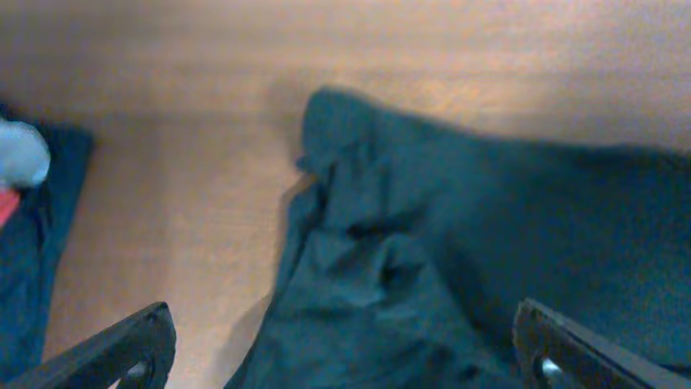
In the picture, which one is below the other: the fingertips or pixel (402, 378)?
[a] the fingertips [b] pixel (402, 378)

[b]

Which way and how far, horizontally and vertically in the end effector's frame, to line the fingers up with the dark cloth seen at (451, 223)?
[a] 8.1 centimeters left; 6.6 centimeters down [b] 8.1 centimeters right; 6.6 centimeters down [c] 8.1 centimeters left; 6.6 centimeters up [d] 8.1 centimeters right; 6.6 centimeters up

[b]

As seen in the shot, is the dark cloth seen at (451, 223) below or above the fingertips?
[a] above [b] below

[a]

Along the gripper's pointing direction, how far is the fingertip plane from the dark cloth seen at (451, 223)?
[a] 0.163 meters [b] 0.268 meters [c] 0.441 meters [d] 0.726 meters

[a]

